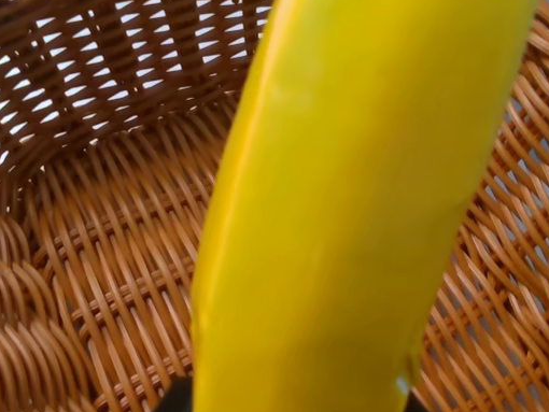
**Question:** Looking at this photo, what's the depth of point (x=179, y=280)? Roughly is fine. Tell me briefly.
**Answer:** Maybe 21 cm.

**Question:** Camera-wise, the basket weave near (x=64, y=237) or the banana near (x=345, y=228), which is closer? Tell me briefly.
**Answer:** Should be the banana.

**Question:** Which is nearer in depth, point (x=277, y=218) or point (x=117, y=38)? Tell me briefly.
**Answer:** Looks like point (x=277, y=218).

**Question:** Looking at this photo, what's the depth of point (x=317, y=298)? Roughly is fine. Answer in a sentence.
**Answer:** Point (x=317, y=298) sits about 7 cm away.

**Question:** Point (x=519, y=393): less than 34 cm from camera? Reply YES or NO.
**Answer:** YES

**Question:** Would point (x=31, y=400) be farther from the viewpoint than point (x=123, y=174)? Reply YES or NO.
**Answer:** NO

